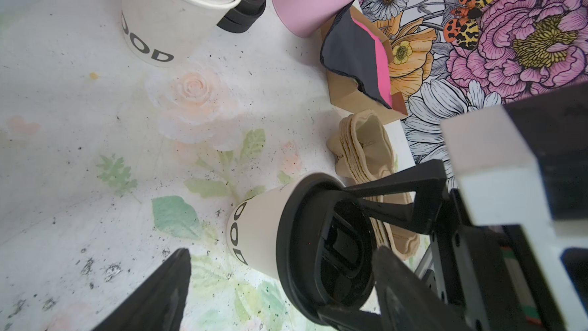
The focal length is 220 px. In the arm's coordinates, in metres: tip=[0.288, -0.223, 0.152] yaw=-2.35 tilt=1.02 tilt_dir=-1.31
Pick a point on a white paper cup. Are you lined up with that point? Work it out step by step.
White paper cup: at (168, 21)
Where the gripper would land if lowered vertically: (179, 241)
Gap right in the image ≈ -0.051 m
Gap up in the image ≈ 0.156 m
Image right, in the arm's axes = (cos(yaw), sin(yaw)) = (cos(-2.35), sin(-2.35)) = (-0.703, -0.711)
Image up, in the arm's axes = (-sin(yaw), cos(yaw)) = (0.711, -0.703)
Move = gap right × image right + gap up × image up = -0.051 × (-0.703, -0.711) + 0.156 × (0.711, -0.703) = (0.147, -0.073) m
New position = tip + move = (0.288, -0.223) + (0.147, -0.073) = (0.435, -0.296) m
Length of the move = √(0.147² + (-0.073)²) = 0.164 m
Lined up (within 0.02 m)? 0.164 ≥ 0.02, so no
